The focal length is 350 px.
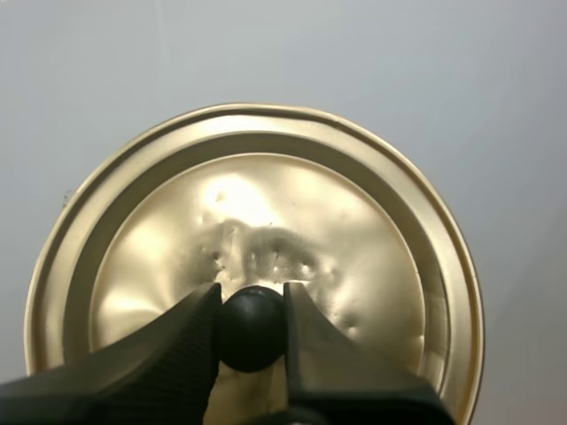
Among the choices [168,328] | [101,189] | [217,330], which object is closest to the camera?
[168,328]

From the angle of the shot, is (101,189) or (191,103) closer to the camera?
(101,189)

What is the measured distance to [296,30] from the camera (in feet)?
0.835

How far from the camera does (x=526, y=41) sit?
0.823ft

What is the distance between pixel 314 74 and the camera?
24.7 centimetres

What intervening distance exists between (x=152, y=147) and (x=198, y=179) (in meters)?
0.023

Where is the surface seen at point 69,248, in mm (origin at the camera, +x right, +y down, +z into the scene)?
(-89, 17, 139)

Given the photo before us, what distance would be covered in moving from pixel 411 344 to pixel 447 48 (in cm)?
21.5

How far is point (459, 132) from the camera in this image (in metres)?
0.238

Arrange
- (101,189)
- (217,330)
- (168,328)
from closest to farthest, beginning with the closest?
1. (168,328)
2. (217,330)
3. (101,189)

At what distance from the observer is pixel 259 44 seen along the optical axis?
0.252m

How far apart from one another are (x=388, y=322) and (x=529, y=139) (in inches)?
7.22

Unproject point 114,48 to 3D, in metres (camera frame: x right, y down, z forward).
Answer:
(-0.128, -0.117, 0.252)

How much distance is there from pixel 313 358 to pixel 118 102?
0.789 feet

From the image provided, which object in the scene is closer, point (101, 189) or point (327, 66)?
point (101, 189)

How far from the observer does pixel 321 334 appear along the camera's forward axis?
82mm

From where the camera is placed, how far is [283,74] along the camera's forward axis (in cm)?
24.7

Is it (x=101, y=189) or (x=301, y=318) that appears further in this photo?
(x=101, y=189)

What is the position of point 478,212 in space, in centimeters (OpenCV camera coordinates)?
(12.7, 0.4, 22.8)

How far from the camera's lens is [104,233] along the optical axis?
0.146 m

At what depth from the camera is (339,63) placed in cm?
24.9

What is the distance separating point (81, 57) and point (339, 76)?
0.619ft
